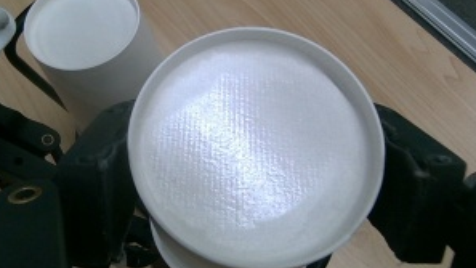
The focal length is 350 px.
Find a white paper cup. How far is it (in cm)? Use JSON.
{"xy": [90, 42], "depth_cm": 16.0}
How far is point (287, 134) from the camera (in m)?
0.080
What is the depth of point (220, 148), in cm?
7.9
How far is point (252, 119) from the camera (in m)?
0.082
